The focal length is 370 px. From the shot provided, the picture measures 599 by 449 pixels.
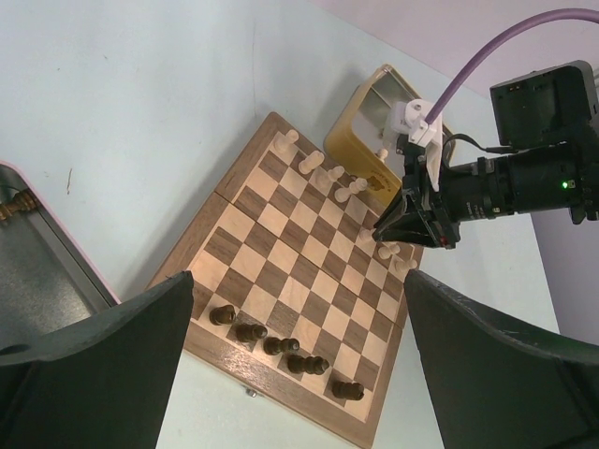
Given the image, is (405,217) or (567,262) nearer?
(405,217)

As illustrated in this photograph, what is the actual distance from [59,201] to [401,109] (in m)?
0.308

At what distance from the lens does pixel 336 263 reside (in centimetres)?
43.1

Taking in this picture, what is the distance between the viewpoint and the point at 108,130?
35.7 centimetres

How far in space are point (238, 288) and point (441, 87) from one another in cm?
62.2

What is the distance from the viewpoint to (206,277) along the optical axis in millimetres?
343

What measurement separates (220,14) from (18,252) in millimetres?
373

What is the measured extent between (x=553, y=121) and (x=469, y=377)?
0.934ft

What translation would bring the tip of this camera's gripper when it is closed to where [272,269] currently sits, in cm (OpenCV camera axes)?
(-2.9, 2.7, 23.4)

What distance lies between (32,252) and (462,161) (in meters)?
0.686

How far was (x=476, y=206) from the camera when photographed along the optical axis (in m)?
0.340

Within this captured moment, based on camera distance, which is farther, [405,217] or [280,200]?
[280,200]

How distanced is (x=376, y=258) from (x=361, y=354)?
0.396 feet

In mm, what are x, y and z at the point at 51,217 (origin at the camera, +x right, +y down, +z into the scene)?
(-183, -7, 264)

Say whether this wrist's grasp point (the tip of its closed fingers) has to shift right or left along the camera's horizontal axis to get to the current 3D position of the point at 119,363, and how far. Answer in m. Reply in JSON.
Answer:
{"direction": "left", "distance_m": 0.044}

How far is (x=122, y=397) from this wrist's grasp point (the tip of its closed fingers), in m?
0.077

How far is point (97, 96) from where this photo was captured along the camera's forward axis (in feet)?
1.182

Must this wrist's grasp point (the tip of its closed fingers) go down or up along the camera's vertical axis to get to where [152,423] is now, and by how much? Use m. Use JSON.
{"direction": "down", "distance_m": 0.041}

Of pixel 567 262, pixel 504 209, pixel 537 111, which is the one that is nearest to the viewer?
pixel 537 111

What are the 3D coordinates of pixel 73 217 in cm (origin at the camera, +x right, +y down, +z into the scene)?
(-20.2, -0.9, 31.9)

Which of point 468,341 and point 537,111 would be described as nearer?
point 468,341

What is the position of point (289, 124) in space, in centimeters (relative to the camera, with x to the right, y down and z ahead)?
(-1.6, -12.8, 45.6)

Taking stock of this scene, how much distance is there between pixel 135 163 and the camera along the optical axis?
1.188 ft

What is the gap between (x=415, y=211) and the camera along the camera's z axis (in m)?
0.369

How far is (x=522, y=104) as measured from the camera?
29.9cm

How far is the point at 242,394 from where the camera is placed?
1.164 ft

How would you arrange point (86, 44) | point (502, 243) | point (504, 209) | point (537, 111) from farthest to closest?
point (502, 243) > point (86, 44) > point (504, 209) > point (537, 111)
